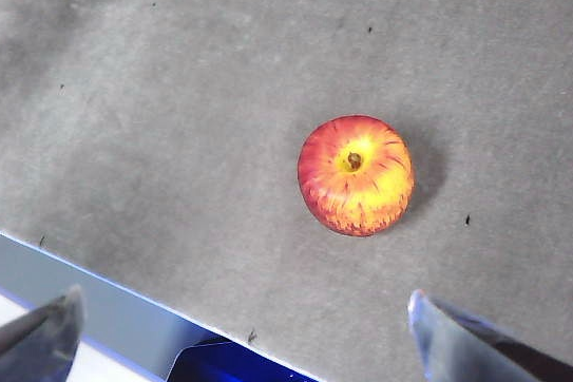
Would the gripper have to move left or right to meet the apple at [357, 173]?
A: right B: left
A
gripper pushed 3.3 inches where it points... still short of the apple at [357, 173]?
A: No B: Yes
B
